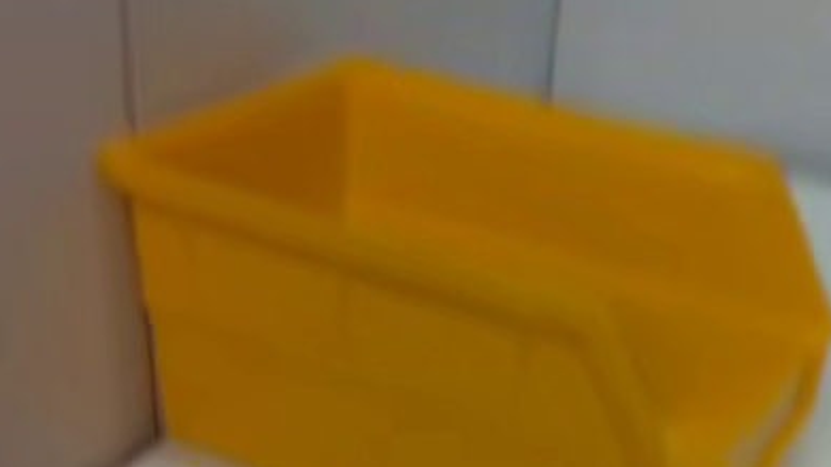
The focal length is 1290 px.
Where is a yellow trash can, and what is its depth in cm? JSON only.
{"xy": [520, 327], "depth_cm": 36.6}
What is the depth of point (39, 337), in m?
0.411
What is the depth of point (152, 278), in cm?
43.7
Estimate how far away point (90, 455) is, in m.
0.451
